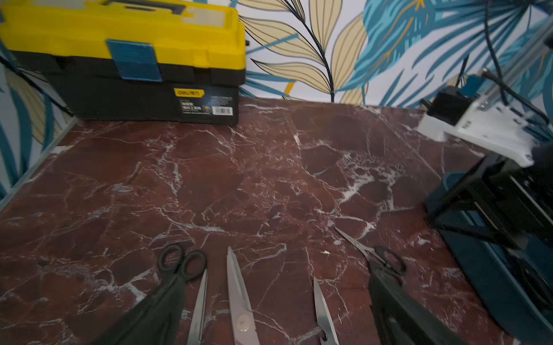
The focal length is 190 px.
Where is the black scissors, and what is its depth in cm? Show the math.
Pixel: (173, 268)
Endpoints: (158, 260), (206, 265)
Span in the image = √((206 − 158)² + (265 − 260)²) = 48 px
Actual span ≈ 6.4 cm
Distance from the camera = focal length × actual span ÷ span in the image = 190 × 6.4 ÷ 48 = 25.3 cm
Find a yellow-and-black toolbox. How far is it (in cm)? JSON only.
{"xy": [131, 59], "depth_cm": 31.4}
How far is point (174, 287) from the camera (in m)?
0.087
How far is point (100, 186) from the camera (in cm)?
31.7
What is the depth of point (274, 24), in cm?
45.7
